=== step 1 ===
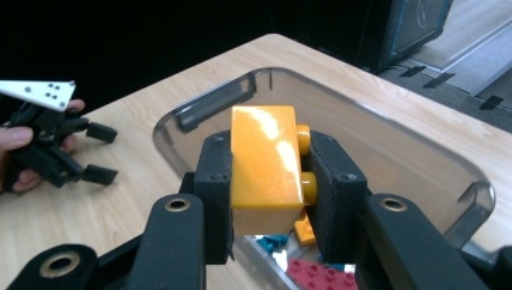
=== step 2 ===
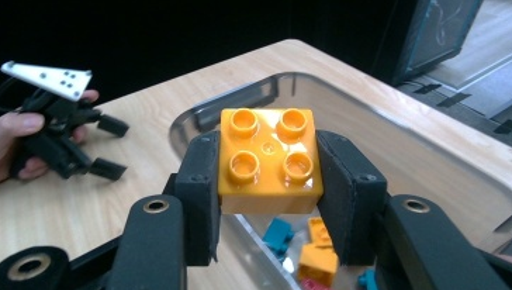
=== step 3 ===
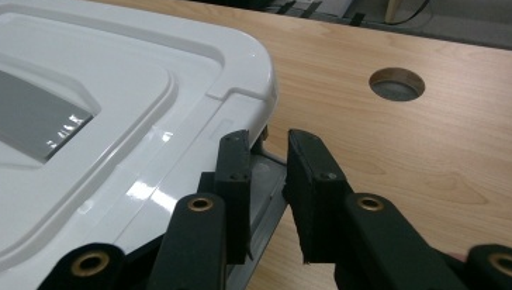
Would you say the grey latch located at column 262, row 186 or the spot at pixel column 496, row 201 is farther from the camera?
spot at pixel column 496, row 201
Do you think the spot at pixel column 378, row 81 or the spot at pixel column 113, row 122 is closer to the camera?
spot at pixel column 113, row 122
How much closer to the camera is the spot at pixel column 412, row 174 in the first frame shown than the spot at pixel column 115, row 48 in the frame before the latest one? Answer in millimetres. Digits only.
697
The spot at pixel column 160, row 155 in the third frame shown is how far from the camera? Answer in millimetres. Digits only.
91
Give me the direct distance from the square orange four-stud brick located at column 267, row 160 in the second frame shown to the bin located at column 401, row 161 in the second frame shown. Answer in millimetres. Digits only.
208
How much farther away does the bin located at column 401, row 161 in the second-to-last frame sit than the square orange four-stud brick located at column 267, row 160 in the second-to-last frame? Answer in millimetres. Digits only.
170
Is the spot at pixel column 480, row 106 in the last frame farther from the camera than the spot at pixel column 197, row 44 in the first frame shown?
No.
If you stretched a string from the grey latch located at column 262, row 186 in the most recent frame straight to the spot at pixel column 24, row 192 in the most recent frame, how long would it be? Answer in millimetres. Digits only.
74
